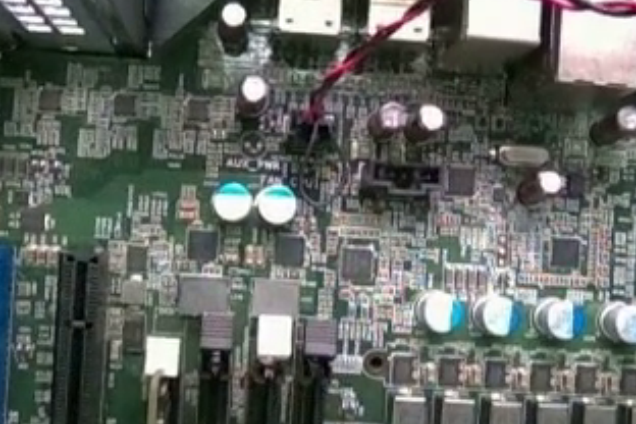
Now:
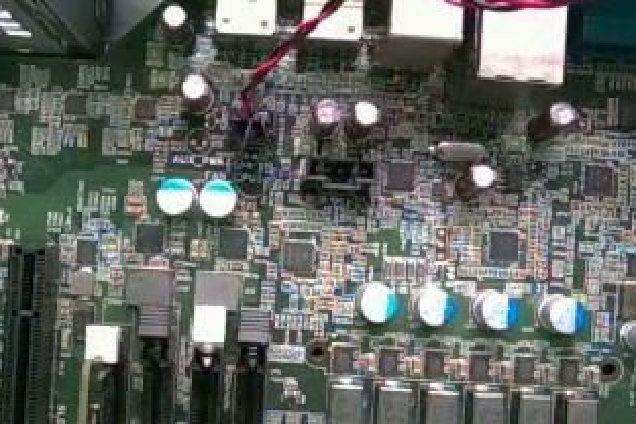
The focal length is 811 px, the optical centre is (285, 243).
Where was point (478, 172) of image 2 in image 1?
[545, 177]
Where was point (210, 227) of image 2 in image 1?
[265, 233]
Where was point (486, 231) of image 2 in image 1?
[547, 237]
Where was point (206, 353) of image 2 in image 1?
[268, 365]
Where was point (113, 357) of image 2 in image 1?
[174, 370]
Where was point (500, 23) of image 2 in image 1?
[579, 25]
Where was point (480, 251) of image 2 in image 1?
[541, 258]
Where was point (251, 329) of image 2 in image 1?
[316, 340]
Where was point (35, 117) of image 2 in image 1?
[83, 118]
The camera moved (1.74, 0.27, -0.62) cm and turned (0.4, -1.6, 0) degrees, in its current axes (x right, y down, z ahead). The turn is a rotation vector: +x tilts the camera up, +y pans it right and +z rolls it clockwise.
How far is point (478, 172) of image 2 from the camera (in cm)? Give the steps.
In image 1: (545, 177)
Lens distortion: small
With the camera's turn undone = (545, 177) rotated by (-0.4, 1.6, 0) degrees = (570, 182)
Disparity in x = 570 − 478 = 92 px
Pixels from centre = 570 − 285 = 285 px
Depth = (focal length × move right − pixels from centre × move ahead) / disparity = (811 × 1.74 − 285 × (-0.62)) / 92 = (1411.14 − (-176.7)) / 92 = 1587.84 / 92 = 17.3 cm
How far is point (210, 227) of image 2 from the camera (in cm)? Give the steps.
In image 1: (265, 233)
Lens distortion: small
With the camera's turn undone = (265, 233) rotated by (-0.4, 1.6, 0) degrees = (288, 239)
Disparity in x = 288 − 210 = 78 px
Pixels from centre = 288 − 285 = 3 px
Depth = (focal length × move right − pixels from centre × move ahead) / disparity = (811 × 1.74 − 3 × (-0.62)) / 78 = (1411.14 − (-1.86)) / 78 = 1413 / 78 = 18.1 cm
